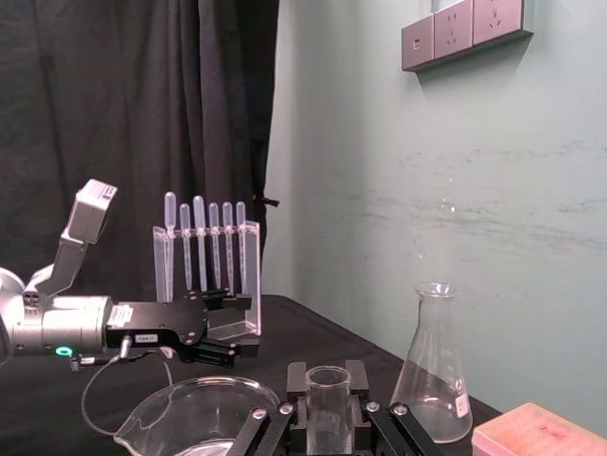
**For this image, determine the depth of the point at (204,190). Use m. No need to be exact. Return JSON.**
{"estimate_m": 1.03}

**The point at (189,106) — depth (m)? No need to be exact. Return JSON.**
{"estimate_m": 1.05}

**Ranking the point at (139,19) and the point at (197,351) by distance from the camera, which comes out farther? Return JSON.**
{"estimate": "point at (139,19)"}

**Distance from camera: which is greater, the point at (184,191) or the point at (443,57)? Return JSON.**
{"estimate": "point at (184,191)"}

